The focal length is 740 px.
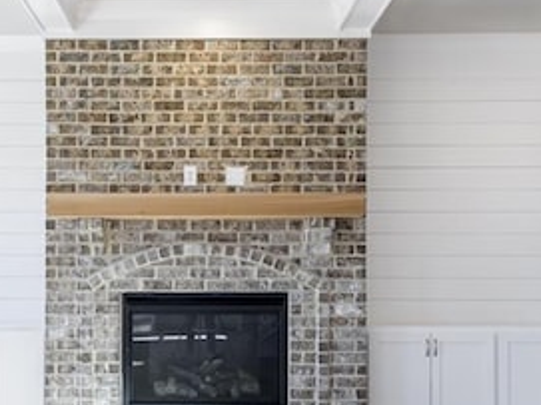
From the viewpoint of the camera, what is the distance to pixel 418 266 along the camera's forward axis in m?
5.38

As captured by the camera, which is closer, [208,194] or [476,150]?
[208,194]

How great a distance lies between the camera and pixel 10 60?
5243 mm

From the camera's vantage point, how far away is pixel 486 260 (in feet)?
17.8

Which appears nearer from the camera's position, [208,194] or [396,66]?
[208,194]

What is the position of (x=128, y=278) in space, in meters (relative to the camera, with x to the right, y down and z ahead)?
(-0.92, 0.49, 4.71)

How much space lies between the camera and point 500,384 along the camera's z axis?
4907 mm

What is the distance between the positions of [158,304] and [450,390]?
198 centimetres

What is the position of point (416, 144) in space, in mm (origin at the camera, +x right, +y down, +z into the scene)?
(1017, -396, 5450)

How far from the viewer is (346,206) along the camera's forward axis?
4701 mm

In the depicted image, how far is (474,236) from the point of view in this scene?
543 centimetres

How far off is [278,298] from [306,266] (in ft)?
0.90

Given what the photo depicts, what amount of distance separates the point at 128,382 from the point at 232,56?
7.19 feet

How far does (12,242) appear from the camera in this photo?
512 centimetres

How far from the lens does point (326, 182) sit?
15.9ft

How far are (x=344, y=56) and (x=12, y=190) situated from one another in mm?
2443

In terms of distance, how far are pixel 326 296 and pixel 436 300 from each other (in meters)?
0.99

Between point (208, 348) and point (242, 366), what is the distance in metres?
0.25

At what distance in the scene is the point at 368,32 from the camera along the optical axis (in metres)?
4.91

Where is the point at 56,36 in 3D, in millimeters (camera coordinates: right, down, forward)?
(-1370, -1053, 4761)
